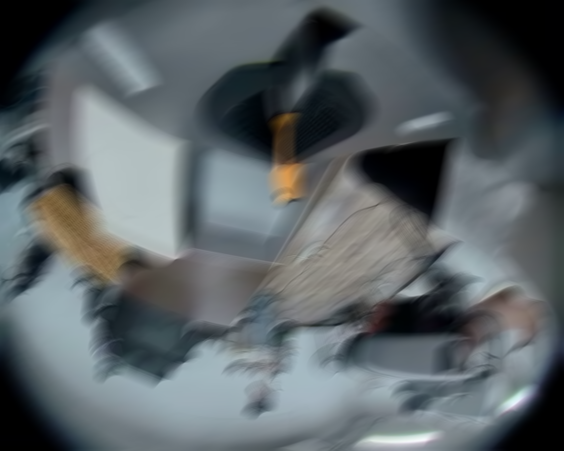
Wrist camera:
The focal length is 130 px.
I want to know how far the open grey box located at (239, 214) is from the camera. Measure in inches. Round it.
around 7 in
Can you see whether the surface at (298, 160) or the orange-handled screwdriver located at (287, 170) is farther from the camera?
the orange-handled screwdriver located at (287, 170)
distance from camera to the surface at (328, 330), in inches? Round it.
around 125 in
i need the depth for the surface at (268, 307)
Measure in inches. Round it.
around 62 in
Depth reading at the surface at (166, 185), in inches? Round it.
around 4 in
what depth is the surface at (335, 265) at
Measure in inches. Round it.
around 58 in
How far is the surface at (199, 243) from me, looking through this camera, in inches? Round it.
around 6 in
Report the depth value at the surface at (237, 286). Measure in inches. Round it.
around 12 in
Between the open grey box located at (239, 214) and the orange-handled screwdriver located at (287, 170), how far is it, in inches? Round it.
around 4 in
